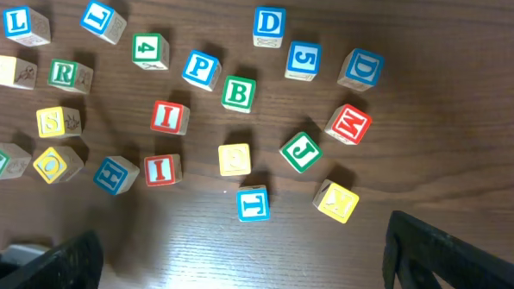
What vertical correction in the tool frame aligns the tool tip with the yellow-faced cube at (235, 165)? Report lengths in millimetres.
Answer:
Down: 65 millimetres
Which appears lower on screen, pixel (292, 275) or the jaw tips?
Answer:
Pixel (292, 275)
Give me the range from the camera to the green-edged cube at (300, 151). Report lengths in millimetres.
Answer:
Approximately 273 millimetres
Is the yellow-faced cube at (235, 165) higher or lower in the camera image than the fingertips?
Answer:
Higher
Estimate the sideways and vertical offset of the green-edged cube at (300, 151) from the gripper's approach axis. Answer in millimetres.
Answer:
Right: 62 millimetres, down: 51 millimetres
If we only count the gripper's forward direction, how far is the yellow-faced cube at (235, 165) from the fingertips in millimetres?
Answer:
Approximately 172 millimetres
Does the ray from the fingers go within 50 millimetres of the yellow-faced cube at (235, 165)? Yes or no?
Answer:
No
